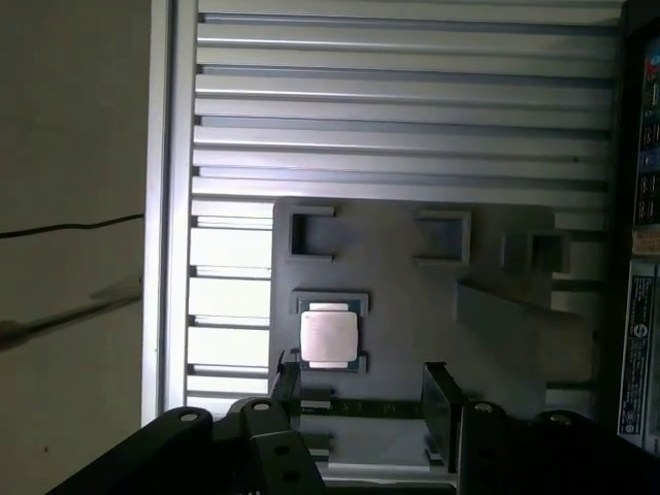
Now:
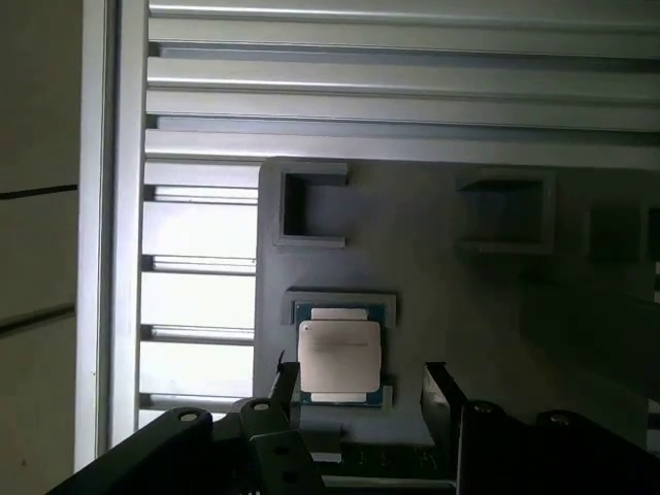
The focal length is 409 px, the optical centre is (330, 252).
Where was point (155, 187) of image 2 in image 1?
[198, 216]
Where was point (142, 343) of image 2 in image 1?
[189, 328]
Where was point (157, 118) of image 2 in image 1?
[200, 168]
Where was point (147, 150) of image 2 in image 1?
[193, 191]
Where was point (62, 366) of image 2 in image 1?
[80, 360]
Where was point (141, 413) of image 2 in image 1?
[189, 378]
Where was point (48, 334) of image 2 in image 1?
[68, 331]
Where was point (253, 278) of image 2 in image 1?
[268, 282]
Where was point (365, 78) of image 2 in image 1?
[348, 141]
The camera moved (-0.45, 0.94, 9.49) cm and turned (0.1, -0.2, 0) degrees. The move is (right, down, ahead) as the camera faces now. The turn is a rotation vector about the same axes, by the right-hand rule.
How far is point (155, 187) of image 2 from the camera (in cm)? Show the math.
Match in image 1: (198, 216)
Lens distortion: small
Without the rotation = (198, 216) rotated by (-0.1, 0.2, 0) degrees = (200, 217)
Shift in x = 200 - 155 = 45 px
Pixels from centre = 200 - 330 = -130 px
Depth = (focal length · move right - pixels from centre · move ahead) / shift = (409 · (-0.45) - (-130) · 9.49) / 45 = (-184.05 - (-1233.7)) / 45 = 1049.65 / 45 = 23.3 cm
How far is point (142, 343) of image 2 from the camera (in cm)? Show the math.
Match in image 1: (189, 328)
Lens distortion: small
Without the rotation = (189, 328) rotated by (-0.1, 0.2, 0) degrees = (191, 329)
Shift in x = 191 - 142 = 49 px
Pixels from centre = 191 - 330 = -139 px
Depth = (focal length · move right - pixels from centre · move ahead) / shift = (409 · (-0.45) - (-139) · 9.49) / 49 = (-184.05 - (-1319.11)) / 49 = 1135.06 / 49 = 23.2 cm
